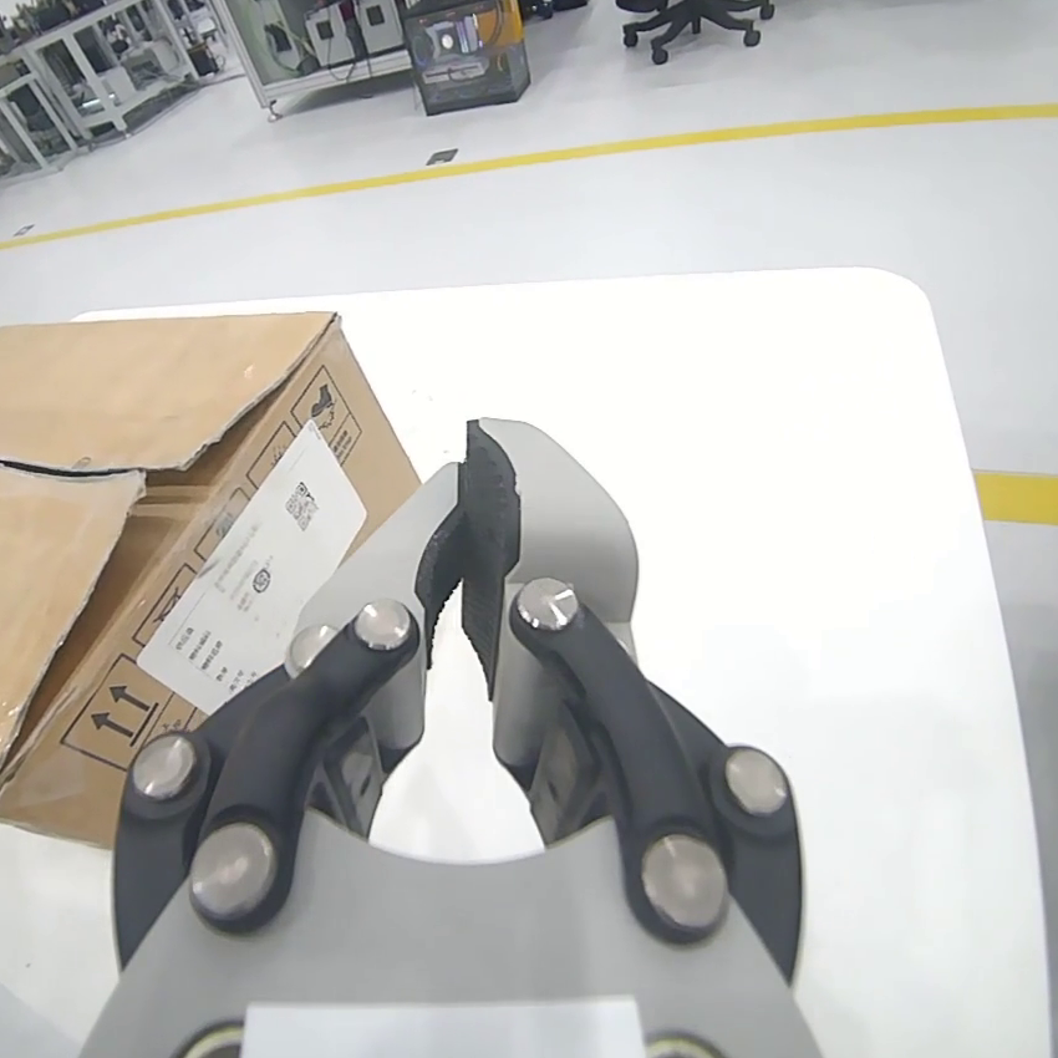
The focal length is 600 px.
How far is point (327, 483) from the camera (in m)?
0.297
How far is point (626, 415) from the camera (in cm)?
41.9
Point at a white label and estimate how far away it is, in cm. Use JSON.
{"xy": [232, 625], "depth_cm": 25.2}
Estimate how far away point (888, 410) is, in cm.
35.9
